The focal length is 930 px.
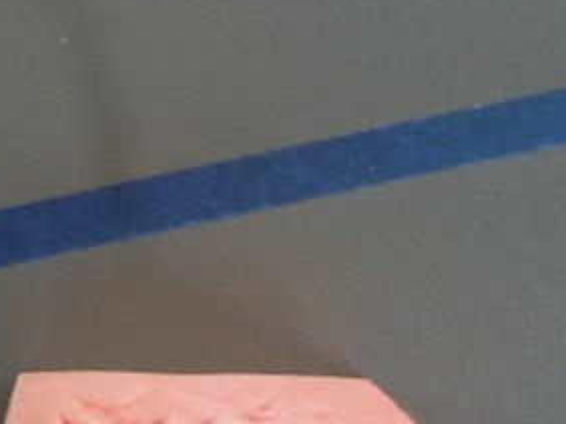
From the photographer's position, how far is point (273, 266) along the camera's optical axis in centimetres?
16.5

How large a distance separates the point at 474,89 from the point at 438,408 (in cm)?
5.7

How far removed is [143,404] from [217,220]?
0.034 m

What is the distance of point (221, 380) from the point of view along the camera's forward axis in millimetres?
161

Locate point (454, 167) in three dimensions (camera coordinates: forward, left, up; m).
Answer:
(0.170, -0.030, 0.008)

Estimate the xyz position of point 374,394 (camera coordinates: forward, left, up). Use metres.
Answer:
(0.161, -0.015, -0.030)

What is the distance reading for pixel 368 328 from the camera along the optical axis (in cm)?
16.9

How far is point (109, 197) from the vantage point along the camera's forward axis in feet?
0.515

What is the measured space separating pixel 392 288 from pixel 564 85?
1.88 inches

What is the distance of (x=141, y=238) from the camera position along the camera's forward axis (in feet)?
0.522

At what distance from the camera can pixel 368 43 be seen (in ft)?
0.539

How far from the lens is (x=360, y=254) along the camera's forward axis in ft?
0.550

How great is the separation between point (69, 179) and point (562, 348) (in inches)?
3.68

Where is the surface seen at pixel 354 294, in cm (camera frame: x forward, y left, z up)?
(16.8, -1.2, -1.4)

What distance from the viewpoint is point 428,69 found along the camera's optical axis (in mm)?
167

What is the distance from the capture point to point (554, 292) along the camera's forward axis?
6.94 inches

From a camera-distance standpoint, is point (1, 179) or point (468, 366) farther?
point (468, 366)

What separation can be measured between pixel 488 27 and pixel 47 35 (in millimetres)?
77

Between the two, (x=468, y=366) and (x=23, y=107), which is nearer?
(x=23, y=107)

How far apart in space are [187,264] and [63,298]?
0.022m
